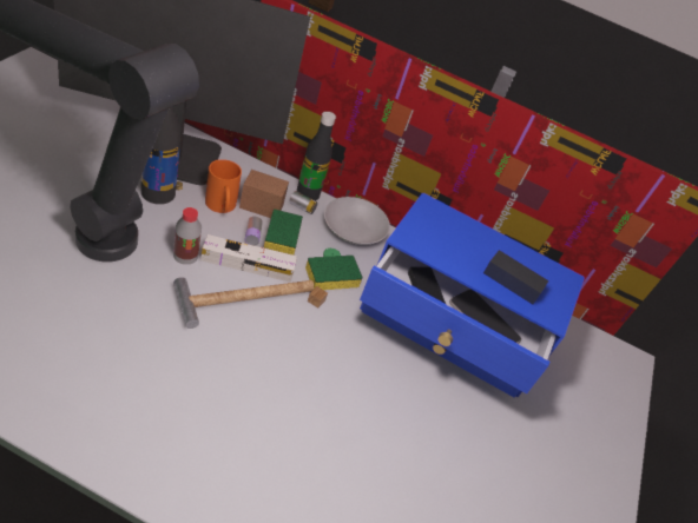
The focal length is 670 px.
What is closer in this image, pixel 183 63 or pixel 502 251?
pixel 183 63

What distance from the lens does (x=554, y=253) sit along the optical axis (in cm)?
193.0

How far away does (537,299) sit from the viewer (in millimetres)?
1288

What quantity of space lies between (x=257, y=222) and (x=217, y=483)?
23.71 inches

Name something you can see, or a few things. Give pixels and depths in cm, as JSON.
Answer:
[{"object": "block", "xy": [515, 277], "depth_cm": 126.4}, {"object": "bottle", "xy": [317, 159], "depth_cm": 155.3}, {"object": "bowl", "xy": [356, 220], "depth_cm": 163.0}, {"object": "phone", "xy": [482, 313], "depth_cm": 135.3}]

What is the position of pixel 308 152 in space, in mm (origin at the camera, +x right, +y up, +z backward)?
(-94, 252, -1557)

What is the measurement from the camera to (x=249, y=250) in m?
1.426

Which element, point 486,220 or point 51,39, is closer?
point 51,39

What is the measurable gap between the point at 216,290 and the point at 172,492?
1.428 feet

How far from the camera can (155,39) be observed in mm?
1422

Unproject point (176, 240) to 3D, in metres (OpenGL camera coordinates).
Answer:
(-0.350, 0.042, -1.372)

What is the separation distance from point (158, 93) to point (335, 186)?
3.697 ft

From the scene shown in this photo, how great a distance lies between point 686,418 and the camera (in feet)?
8.275

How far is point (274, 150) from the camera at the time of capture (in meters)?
2.130

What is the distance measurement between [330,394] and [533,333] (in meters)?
0.430

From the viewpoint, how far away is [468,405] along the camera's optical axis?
133.4 centimetres

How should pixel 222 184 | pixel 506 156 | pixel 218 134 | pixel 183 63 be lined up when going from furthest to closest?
1. pixel 218 134
2. pixel 506 156
3. pixel 222 184
4. pixel 183 63

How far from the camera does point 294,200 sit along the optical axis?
159.7 centimetres
